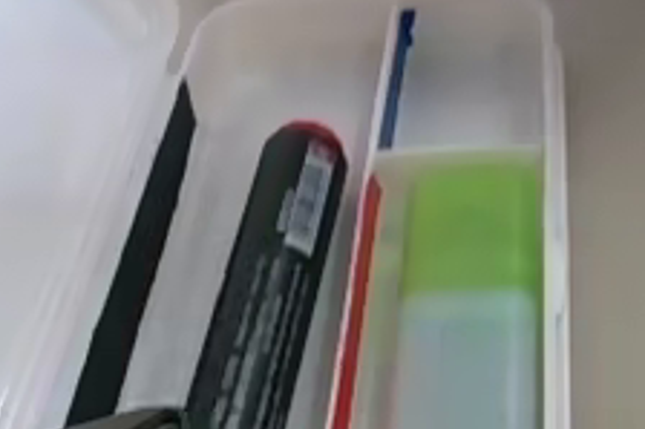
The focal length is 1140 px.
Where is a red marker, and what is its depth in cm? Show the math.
Location: (243, 387)
Edge pixels: (187, 400), (282, 423)
Span in pixels = √((282 - 187)² + (423 - 400)²) = 98 px
Real span ≈ 1.6 cm
Distance from the camera = focal length · real span / span in pixels = 1140 · 1.6 / 98 = 18.6 cm
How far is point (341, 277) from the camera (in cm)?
22.7
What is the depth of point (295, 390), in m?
0.21
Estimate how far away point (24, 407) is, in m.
0.20
